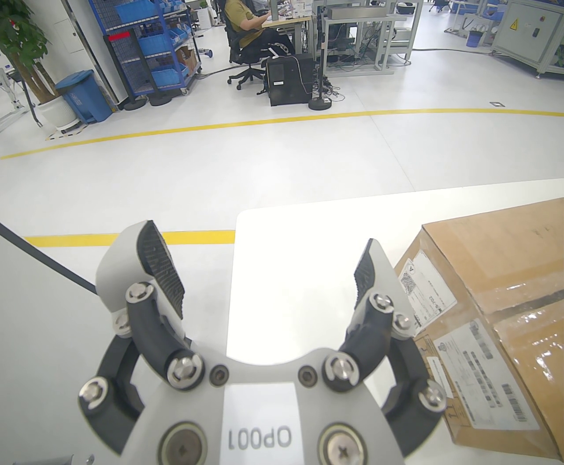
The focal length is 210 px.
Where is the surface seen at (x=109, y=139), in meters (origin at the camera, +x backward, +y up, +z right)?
(-2.219, 0.975, -1.733)

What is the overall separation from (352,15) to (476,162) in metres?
2.465

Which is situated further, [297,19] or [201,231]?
[297,19]

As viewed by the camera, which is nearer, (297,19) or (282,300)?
(282,300)

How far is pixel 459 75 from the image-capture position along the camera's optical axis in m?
2.572

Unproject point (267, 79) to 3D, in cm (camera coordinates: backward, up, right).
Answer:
(-228.6, 164.6, -0.5)

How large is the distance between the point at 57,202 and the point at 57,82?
6.215 ft

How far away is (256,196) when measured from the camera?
1467mm

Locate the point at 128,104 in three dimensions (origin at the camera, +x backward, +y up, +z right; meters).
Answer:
(-2.699, 1.660, -1.868)

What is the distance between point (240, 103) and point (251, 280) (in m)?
2.696

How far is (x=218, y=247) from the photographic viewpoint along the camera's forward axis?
47.37 inches

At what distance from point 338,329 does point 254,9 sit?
3679mm

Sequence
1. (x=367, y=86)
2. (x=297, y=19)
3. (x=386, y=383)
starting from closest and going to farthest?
(x=386, y=383), (x=297, y=19), (x=367, y=86)

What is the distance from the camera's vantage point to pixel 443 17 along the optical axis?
14.654 ft

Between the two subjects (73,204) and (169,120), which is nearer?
(73,204)

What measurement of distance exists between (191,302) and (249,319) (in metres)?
0.747

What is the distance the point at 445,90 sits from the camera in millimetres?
2287

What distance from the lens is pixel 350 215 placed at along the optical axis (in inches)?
19.40

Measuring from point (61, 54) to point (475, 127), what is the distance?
4321 mm

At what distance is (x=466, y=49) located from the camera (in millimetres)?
3239

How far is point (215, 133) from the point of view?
2.104 metres

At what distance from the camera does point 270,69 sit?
2.168m

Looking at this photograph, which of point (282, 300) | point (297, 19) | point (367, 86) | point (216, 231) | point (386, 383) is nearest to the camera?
point (386, 383)
